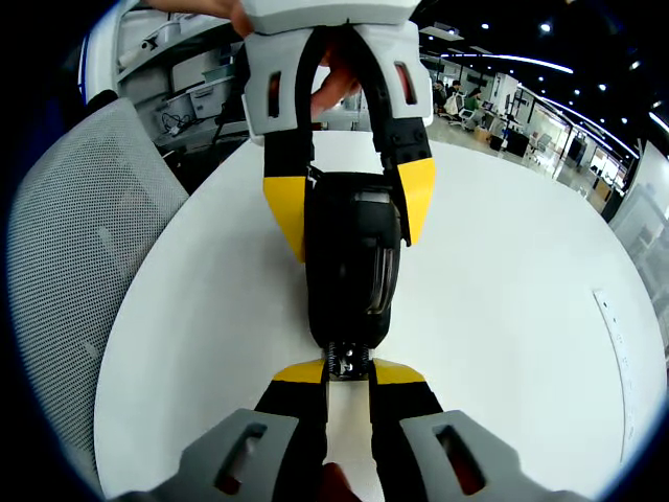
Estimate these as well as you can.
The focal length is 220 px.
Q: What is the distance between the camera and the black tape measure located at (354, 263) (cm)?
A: 9.9 centimeters, roughly.
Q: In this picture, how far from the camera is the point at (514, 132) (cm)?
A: Its depth is about 296.3 centimeters.
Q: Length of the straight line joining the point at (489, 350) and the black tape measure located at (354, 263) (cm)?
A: Best guess: 12.8 centimeters.
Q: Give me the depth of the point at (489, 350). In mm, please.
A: Close to 129 millimeters.
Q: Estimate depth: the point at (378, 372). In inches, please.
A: The point at (378, 372) sits about 3.6 inches away.
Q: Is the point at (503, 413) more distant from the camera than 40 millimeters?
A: Yes
